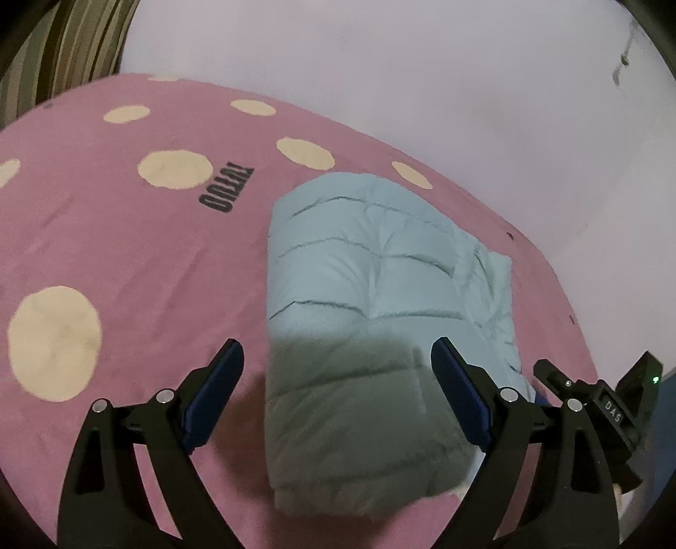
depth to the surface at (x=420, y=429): 0.113 m
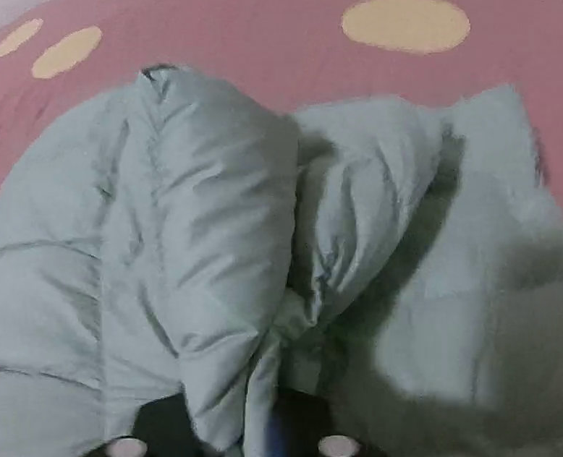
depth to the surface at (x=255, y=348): 0.096 m
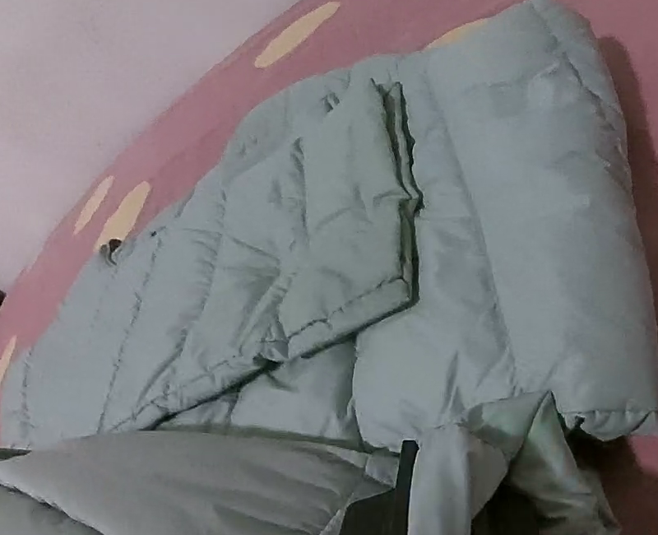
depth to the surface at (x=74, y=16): 0.654 m
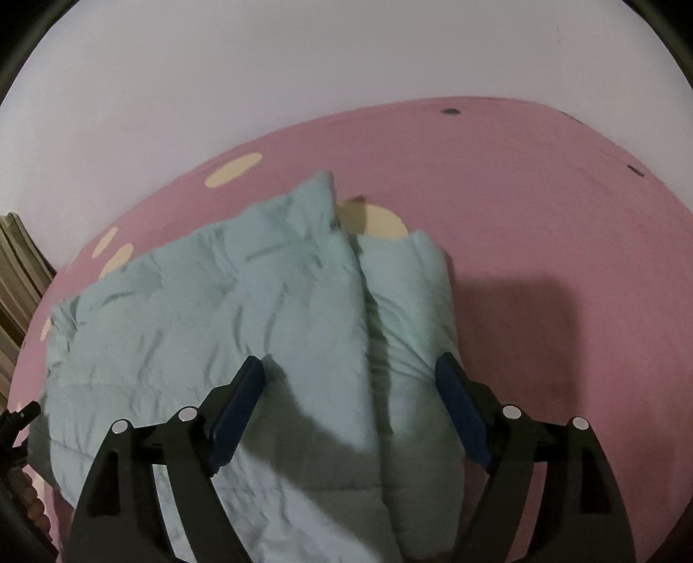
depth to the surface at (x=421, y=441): 0.098 m
